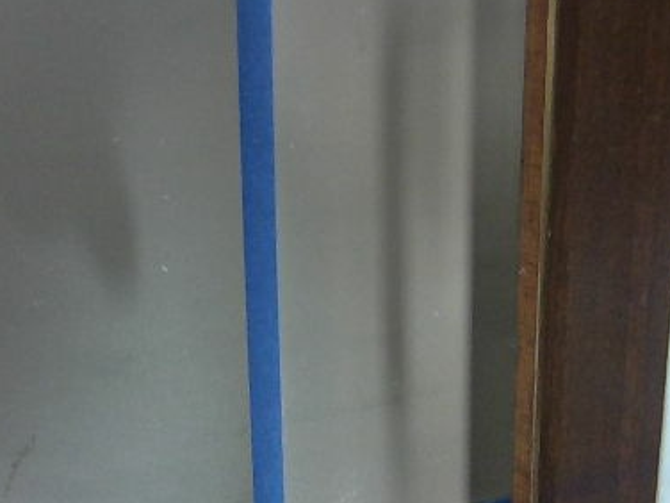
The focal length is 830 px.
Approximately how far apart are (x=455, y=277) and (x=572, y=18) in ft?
0.29

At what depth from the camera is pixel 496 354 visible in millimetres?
285

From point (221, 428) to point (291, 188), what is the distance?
0.07 metres

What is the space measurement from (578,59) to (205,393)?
0.477 ft

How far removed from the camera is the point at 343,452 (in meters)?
0.27

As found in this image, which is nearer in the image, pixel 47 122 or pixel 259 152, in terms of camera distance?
pixel 47 122

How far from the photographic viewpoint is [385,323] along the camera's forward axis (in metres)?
0.27

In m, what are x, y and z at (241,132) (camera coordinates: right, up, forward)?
(-0.026, 0.033, 0.236)

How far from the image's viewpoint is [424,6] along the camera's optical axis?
251 millimetres

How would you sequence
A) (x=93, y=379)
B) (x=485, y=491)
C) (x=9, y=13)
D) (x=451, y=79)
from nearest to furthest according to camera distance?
(x=9, y=13), (x=93, y=379), (x=451, y=79), (x=485, y=491)

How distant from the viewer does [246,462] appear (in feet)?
0.83

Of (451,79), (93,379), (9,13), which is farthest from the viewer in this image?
(451,79)

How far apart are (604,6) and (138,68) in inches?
4.99

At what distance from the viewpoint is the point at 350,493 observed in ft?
0.89

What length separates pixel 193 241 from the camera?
0.774 ft

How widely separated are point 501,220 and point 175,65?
118 mm

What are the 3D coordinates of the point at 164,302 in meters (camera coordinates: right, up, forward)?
(-0.048, -0.014, 0.236)

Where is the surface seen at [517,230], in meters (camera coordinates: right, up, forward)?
(0.062, 0.007, 0.279)

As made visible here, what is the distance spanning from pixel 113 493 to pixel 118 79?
0.12m

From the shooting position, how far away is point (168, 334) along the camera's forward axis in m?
0.24

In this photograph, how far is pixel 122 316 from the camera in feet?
0.76

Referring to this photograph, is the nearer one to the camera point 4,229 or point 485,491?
point 4,229

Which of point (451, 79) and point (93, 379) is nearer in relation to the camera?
point (93, 379)
